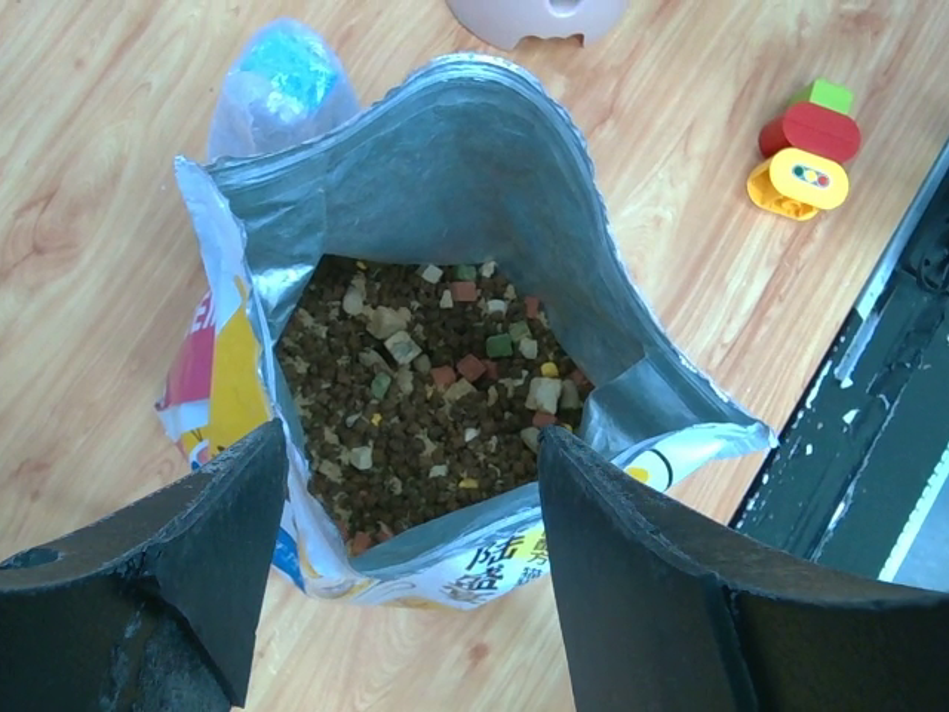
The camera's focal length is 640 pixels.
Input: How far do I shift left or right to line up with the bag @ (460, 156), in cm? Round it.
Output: Right by 2 cm
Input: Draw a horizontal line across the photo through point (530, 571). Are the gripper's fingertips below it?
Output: No
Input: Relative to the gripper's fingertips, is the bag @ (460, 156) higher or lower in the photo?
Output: Higher
